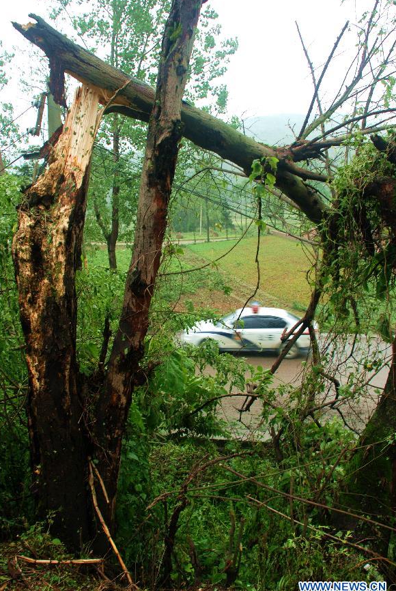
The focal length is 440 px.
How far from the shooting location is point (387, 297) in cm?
353

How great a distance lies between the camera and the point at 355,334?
3.83m

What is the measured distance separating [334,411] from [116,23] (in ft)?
36.0

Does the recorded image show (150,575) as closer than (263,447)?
Yes

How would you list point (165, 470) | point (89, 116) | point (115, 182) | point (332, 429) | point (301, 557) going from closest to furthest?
point (301, 557)
point (89, 116)
point (332, 429)
point (165, 470)
point (115, 182)

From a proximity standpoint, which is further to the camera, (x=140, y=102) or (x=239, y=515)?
(x=239, y=515)

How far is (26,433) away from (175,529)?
56.8 inches

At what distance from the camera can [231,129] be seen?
399cm

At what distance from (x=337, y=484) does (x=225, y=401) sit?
4.90m

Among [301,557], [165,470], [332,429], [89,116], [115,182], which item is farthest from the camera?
[115,182]

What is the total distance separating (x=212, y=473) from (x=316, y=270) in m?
2.09

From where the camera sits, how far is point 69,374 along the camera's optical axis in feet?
9.42

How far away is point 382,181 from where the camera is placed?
11.8 ft

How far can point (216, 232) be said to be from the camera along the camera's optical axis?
4.30 meters

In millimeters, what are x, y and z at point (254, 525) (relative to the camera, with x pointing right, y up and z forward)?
(473, -1934, 3648)

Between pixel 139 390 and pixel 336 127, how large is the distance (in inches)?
125

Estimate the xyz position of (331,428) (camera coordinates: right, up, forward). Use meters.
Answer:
(1.22, -1.22, 3.98)

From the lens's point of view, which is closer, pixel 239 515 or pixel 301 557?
pixel 301 557

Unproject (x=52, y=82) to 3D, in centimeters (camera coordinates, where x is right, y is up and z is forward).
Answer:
(-108, 158, 325)

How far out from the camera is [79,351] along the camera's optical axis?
3.31m

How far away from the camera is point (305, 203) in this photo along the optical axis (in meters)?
4.41

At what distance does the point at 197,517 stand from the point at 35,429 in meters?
2.34

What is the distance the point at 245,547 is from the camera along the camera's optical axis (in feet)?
11.2
